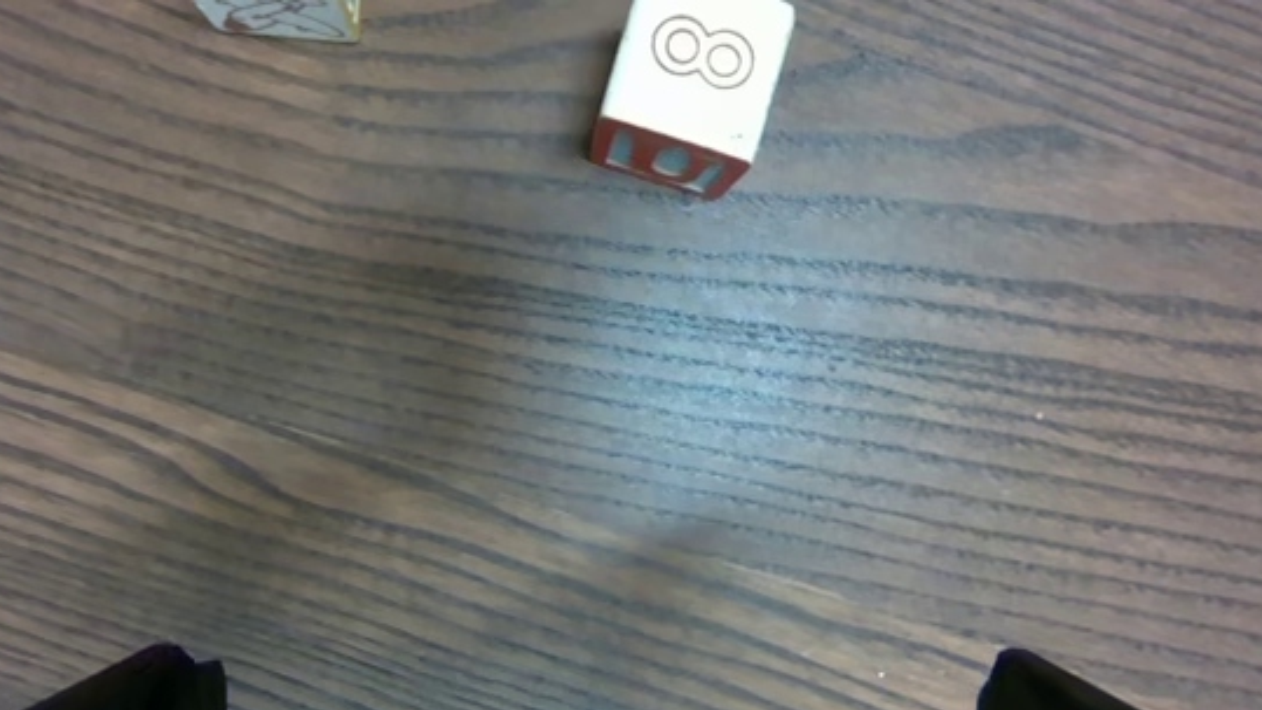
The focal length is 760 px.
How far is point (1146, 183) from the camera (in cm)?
17.8
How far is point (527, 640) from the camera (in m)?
0.17
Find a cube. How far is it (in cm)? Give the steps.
Location: (701, 55)
Opposite edges: (617, 62), (770, 107)
Apparent size = sqrt((770 - 617)^2 + (107 - 62)^2) = 159 px
Physical size ≈ 3.0 cm
Distance from the camera = focal length * physical size / apparent size = 760 * 3.0 / 159 = 14.3 cm
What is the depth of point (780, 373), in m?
0.17
